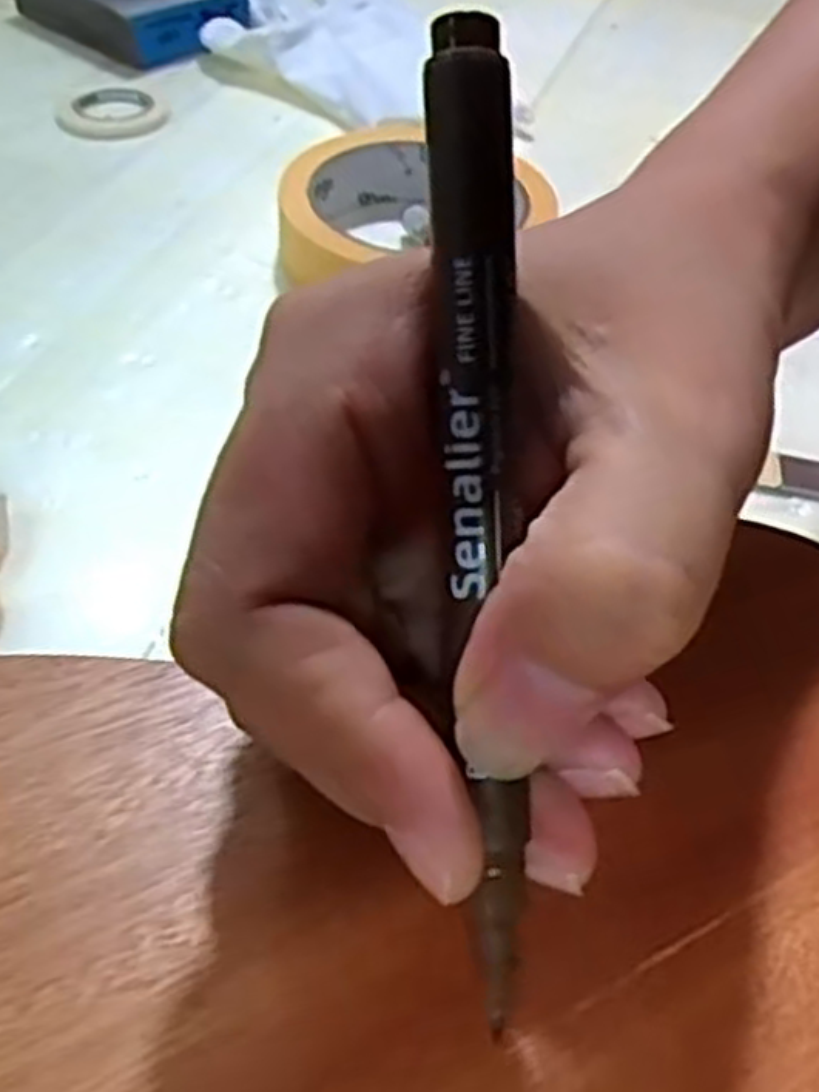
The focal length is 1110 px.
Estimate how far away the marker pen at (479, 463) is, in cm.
13.5
